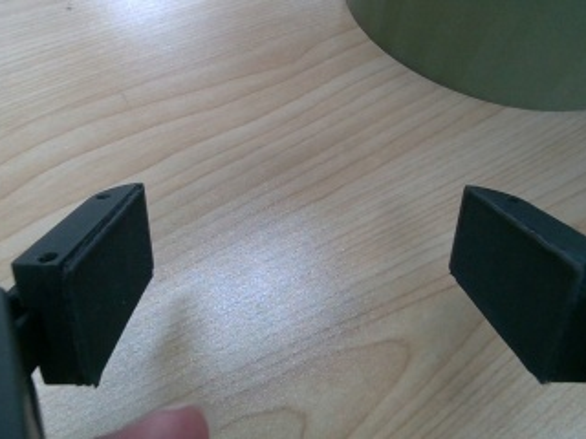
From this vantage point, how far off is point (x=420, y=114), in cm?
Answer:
I'd estimate 16.7 cm.
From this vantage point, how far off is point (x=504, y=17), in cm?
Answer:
I'd estimate 14.5 cm.
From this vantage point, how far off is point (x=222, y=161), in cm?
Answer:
I'd estimate 14.9 cm.
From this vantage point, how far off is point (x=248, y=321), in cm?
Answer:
I'd estimate 12.0 cm.
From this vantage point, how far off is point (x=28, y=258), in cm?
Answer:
I'd estimate 6.5 cm.
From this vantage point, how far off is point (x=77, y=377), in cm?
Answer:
I'd estimate 7.0 cm.
